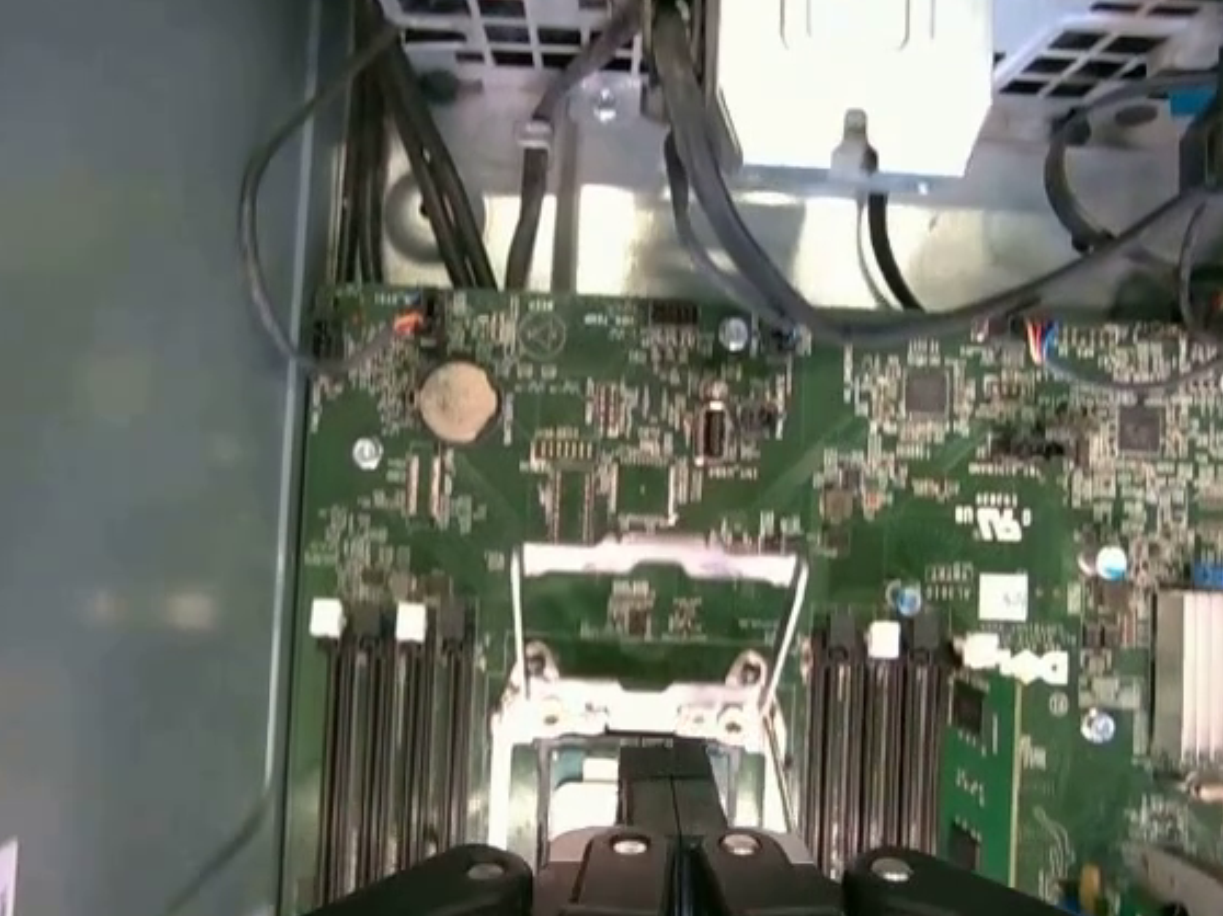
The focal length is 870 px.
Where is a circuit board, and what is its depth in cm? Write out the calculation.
Position in the image: (652, 496)
Edges: (299, 600), (1156, 607)
Size in pixels = √((1156 − 299)² + (607 − 600)²) = 857 px
True size ≈ 22.6 cm
Distance = focal length × true size ÷ size in pixels = 870 × 22.6 ÷ 857 = 22.9 cm
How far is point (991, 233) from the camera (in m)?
0.246
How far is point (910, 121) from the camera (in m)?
0.150
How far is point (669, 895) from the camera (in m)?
0.099
